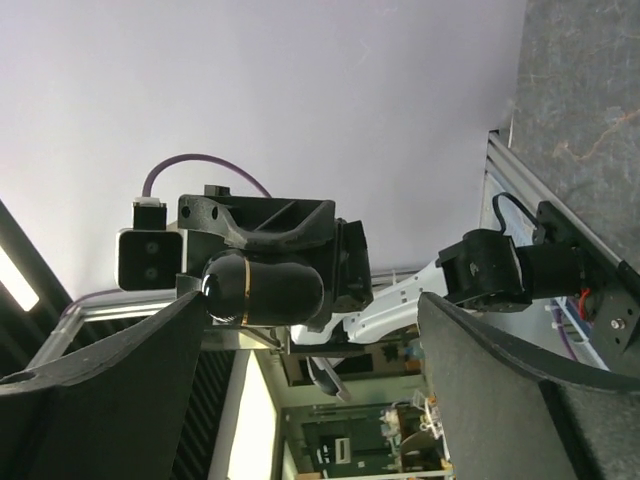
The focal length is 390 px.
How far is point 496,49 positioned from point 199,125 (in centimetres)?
49.0

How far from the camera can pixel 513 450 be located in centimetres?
7.5

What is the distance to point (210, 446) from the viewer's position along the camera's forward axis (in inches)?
148.21

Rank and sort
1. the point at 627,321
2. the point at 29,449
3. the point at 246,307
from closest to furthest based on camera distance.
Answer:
the point at 29,449 → the point at 246,307 → the point at 627,321

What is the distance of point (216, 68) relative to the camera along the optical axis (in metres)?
0.608

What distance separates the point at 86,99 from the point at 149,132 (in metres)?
0.105

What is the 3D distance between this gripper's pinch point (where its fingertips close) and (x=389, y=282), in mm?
703

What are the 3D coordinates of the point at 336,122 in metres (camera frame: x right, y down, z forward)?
(0.031, -0.200, 0.662)

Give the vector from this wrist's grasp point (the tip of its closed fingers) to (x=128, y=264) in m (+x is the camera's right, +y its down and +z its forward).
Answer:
(-0.126, -0.005, 0.114)

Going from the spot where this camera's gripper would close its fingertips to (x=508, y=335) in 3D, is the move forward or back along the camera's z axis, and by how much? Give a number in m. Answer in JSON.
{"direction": "back", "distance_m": 0.055}

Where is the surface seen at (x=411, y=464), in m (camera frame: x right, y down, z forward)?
(1.057, 2.536, 4.394)

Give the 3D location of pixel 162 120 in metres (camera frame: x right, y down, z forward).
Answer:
(-0.262, -0.202, 0.654)

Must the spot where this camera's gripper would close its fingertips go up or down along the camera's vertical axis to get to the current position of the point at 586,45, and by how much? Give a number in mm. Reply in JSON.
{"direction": "up", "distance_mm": 217}

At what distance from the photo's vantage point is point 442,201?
2.475ft

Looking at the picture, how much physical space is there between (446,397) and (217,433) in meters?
4.328

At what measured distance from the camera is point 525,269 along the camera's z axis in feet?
1.380

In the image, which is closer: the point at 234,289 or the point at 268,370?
the point at 234,289

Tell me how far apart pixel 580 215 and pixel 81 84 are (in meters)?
0.730

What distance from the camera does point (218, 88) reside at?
0.626 m

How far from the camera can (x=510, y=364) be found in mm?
77

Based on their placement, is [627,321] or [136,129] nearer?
[627,321]

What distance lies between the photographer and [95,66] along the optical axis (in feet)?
1.976

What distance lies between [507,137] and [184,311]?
0.642 m

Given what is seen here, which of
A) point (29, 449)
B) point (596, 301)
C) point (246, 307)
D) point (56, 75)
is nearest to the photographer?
point (29, 449)

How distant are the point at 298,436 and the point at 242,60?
482.6cm

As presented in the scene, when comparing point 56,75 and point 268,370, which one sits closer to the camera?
point 56,75

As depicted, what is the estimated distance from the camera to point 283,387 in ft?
15.505
